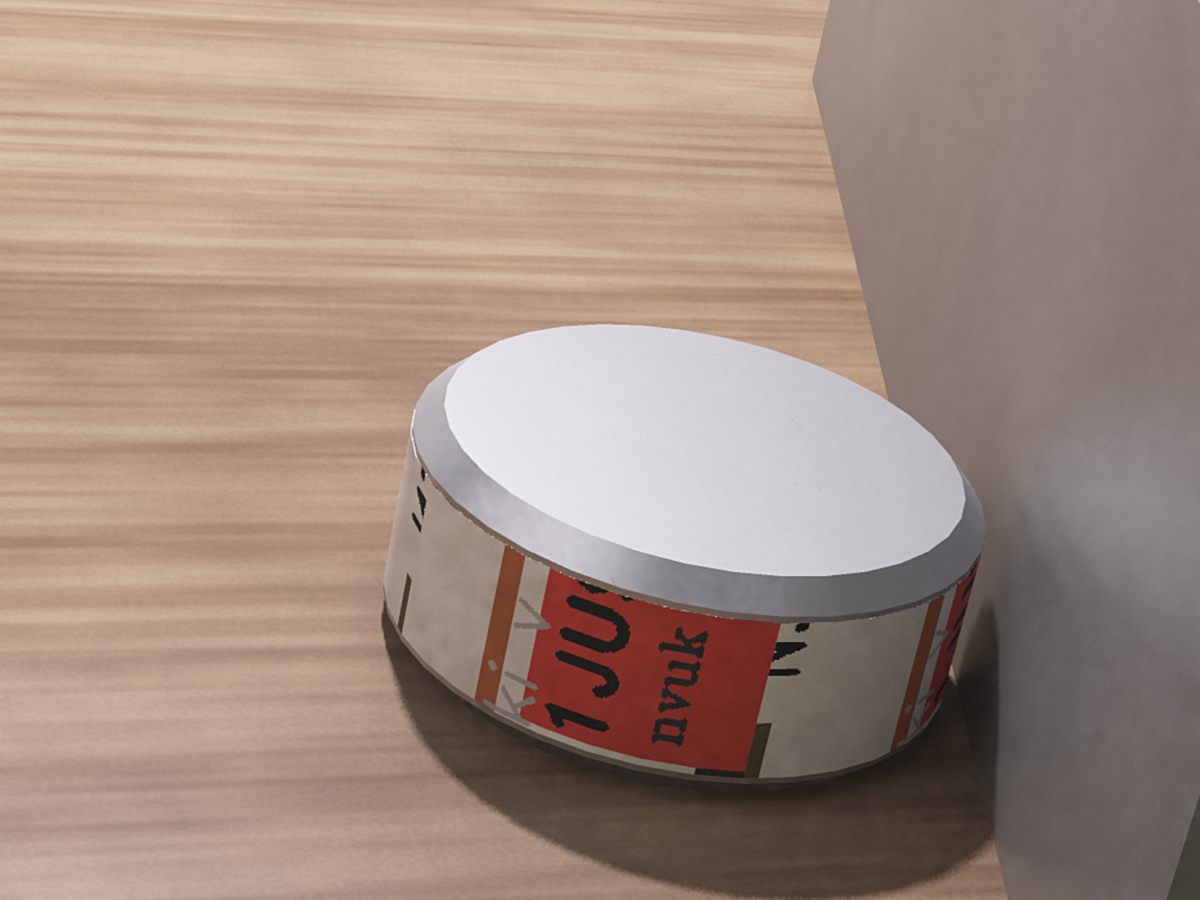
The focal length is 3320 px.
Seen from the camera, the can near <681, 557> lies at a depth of 45 cm.
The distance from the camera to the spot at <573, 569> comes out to 45 cm.
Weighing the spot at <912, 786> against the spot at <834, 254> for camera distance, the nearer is the spot at <912, 786>.
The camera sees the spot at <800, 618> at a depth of 45 cm.
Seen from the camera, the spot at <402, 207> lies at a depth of 63 cm.
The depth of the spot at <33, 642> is 47 cm.
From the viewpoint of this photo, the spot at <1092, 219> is 47 cm away.
